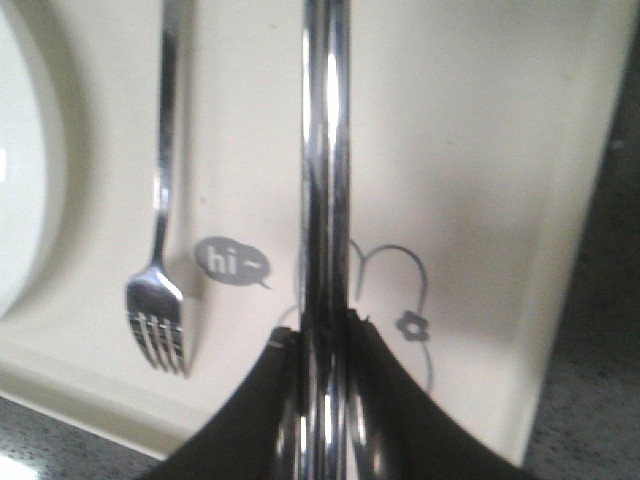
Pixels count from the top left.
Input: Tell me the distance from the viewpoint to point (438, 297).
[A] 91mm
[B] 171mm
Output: [B] 171mm
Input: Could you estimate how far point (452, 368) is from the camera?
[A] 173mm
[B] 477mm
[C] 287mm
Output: [A] 173mm
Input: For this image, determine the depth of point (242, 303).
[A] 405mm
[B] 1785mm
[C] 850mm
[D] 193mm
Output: [D] 193mm
